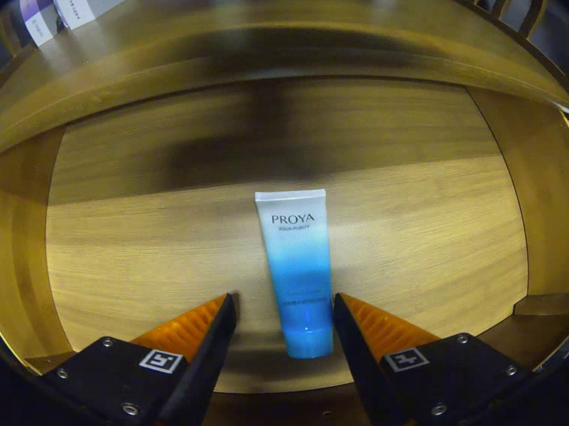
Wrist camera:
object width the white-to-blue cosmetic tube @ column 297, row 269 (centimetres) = 3.7
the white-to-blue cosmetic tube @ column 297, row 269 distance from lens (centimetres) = 13.9
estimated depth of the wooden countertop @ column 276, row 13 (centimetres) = 8.0
